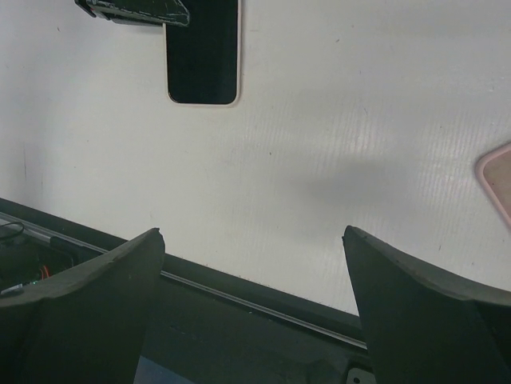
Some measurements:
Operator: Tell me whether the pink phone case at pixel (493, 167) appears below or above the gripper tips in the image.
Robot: The pink phone case at pixel (493, 167) appears above the gripper tips in the image.
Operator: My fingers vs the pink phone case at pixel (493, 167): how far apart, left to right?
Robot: My estimate is 190 mm to the right.
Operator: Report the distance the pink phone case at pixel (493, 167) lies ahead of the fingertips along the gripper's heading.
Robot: I'd say 92 mm.
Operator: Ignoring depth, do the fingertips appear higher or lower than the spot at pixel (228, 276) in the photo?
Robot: The fingertips are higher in the photo.
